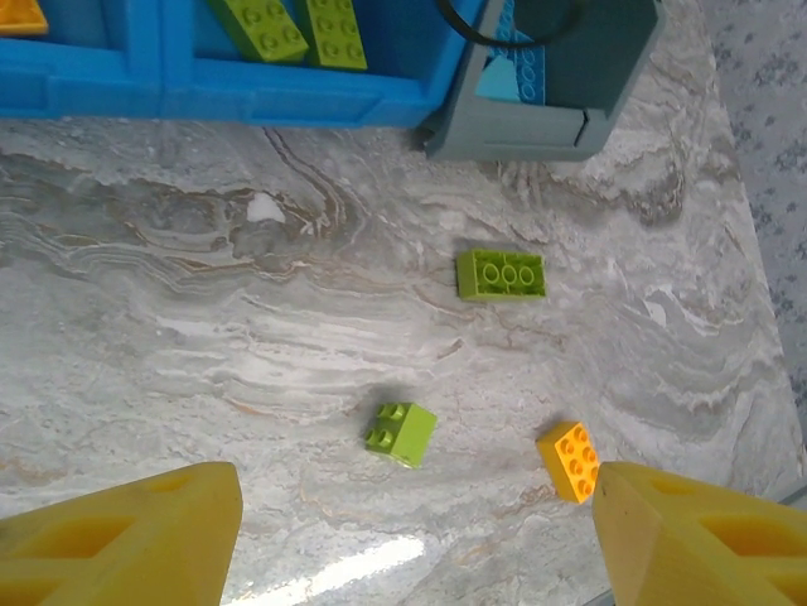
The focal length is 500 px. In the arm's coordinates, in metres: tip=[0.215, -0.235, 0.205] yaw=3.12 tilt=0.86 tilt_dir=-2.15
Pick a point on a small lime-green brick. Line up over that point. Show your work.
Small lime-green brick: at (399, 434)
Where the gripper would land: (221, 450)
Error right in the picture ~ 0.086 m
Error up in the picture ~ 0.008 m
Picture right, in the arm's axes = (cos(yaw), sin(yaw)) = (cos(3.12), sin(3.12)) = (-1.000, 0.022)
Picture up, in the arm's axes = (-sin(yaw), cos(yaw)) = (-0.022, -1.000)
Move = error right * picture right + error up * picture up = 0.086 * (-1.000, 0.022) + 0.008 * (-0.022, -1.000) = (-0.086, -0.006) m
Goal = tip + move = (0.215, -0.235) + (-0.086, -0.006) = (0.129, -0.241) m
Distance to move = sqrt((-0.086)**2 + (-0.006)**2) = 0.086 m
Lined up already (within 0.02 m)? 0.086 >= 0.02, so no
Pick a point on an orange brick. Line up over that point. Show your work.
Orange brick: at (568, 448)
Where the gripper would land: (221, 450)
Error right in the picture ~ 0.227 m
Error up in the picture ~ -0.002 m
Picture right, in the arm's axes = (cos(yaw), sin(yaw)) = (cos(3.12), sin(3.12)) = (-1.000, 0.022)
Picture up, in the arm's axes = (-sin(yaw), cos(yaw)) = (-0.022, -1.000)
Move = error right * picture right + error up * picture up = 0.227 * (-1.000, 0.022) + (-0.002) * (-0.022, -1.000) = (-0.227, 0.007) m
Goal = tip + move = (0.215, -0.235) + (-0.227, 0.007) = (-0.012, -0.228) m
Distance to move = sqrt((-0.227)**2 + 0.007**2) = 0.227 m
Lined up already (within 0.02 m)? 0.227 >= 0.02, so no
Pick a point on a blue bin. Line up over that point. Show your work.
Blue bin: at (96, 62)
Where the gripper would land: (221, 450)
Error right in the picture ~ -0.074 m
Error up in the picture ~ 0.155 m
Picture right, in the arm's axes = (cos(yaw), sin(yaw)) = (cos(3.12), sin(3.12)) = (-1.000, 0.022)
Picture up, in the arm's axes = (-sin(yaw), cos(yaw)) = (-0.022, -1.000)
Move = error right * picture right + error up * picture up = -0.074 * (-1.000, 0.022) + 0.155 * (-0.022, -1.000) = (0.071, -0.157) m
Goal = tip + move = (0.215, -0.235) + (0.071, -0.157) = (0.286, -0.392) m
Distance to move = sqrt(0.071**2 + (-0.157)**2) = 0.172 m
Lined up already (within 0.02 m)? 0.172 >= 0.02, so no
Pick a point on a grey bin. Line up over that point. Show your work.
Grey bin: at (595, 63)
Where the gripper would land: (221, 450)
Error right in the picture ~ 0.220 m
Error up in the picture ~ 0.268 m
Picture right, in the arm's axes = (cos(yaw), sin(yaw)) = (cos(3.12), sin(3.12)) = (-1.000, 0.022)
Picture up, in the arm's axes = (-sin(yaw), cos(yaw)) = (-0.022, -1.000)
Move = error right * picture right + error up * picture up = 0.220 * (-1.000, 0.022) + 0.268 * (-0.022, -1.000) = (-0.226, -0.263) m
Goal = tip + move = (0.215, -0.235) + (-0.226, -0.263) = (-0.011, -0.498) m
Distance to move = sqrt((-0.226)**2 + (-0.263)**2) = 0.347 m
Lined up already (within 0.02 m)? 0.347 >= 0.02, so no
